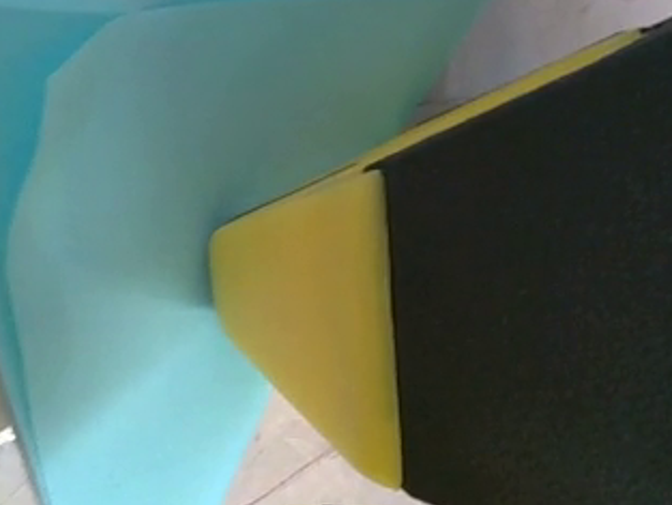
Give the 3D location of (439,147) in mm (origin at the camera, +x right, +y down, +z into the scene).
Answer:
(10, -10, 80)

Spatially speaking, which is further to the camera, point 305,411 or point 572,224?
point 305,411

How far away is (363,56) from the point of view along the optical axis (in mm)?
129

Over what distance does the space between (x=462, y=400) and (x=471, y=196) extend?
20mm

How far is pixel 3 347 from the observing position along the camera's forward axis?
3.99 inches

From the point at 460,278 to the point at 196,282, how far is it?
0.159 feet

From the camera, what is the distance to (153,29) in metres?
0.105

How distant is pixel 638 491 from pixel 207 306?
0.063 meters

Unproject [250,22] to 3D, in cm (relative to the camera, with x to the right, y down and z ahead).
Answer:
(-1.2, -3.1, 11.5)

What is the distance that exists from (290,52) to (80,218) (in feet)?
0.126

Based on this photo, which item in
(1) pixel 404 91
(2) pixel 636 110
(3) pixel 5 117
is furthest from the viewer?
(1) pixel 404 91

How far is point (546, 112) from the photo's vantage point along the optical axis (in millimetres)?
76

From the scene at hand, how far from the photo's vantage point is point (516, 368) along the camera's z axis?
81 millimetres

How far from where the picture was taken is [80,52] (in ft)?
0.327

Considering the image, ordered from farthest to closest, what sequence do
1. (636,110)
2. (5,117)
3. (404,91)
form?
1. (404,91)
2. (5,117)
3. (636,110)

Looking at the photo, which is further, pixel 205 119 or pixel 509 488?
pixel 205 119

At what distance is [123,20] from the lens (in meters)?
0.102

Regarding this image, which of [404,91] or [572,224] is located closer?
[572,224]

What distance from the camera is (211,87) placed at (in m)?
0.113

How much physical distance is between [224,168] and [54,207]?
25mm

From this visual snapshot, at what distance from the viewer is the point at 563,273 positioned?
0.254 ft

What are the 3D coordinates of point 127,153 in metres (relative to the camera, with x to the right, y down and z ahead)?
(-0.026, -0.013, 0.107)
